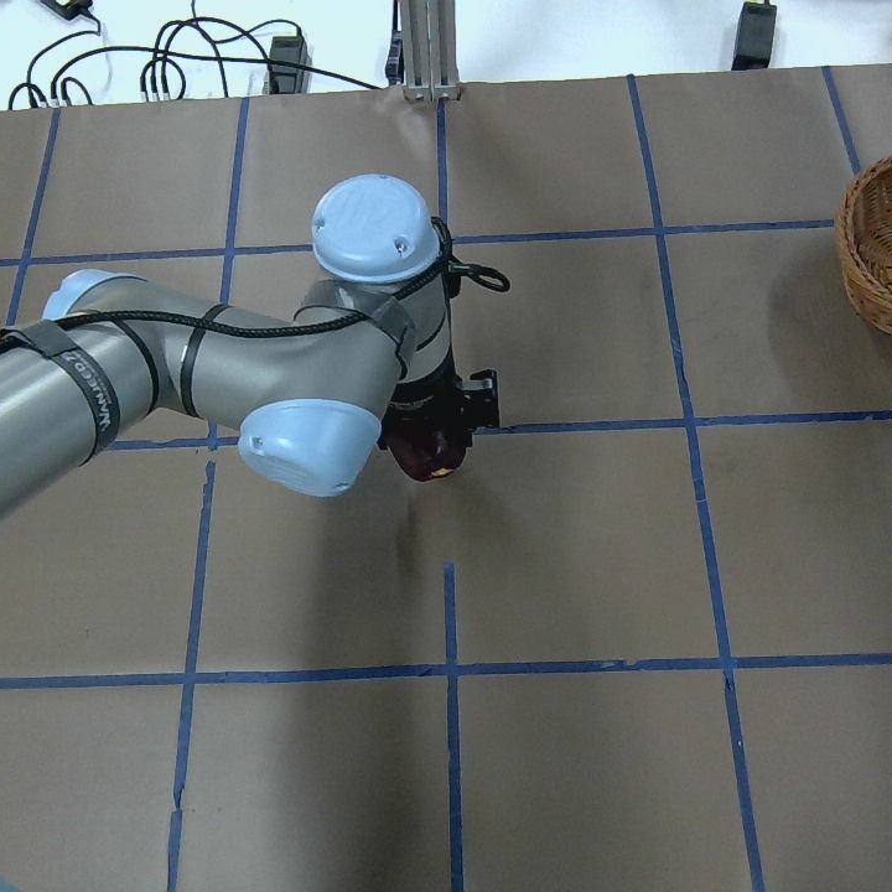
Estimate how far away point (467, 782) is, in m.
0.742
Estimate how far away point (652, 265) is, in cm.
95.1
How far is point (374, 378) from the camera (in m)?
0.521
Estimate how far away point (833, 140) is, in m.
1.006
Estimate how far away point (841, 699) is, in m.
0.756
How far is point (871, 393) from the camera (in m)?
0.873
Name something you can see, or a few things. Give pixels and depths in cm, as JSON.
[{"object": "aluminium frame post", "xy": [431, 73], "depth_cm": 103.0}, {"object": "black power adapter", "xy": [753, 47], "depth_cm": 115.1}]
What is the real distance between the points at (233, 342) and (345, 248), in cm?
8.7
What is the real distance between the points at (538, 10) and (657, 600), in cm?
87.6
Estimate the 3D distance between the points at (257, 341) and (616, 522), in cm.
44.8
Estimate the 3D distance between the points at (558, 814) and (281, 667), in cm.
27.5
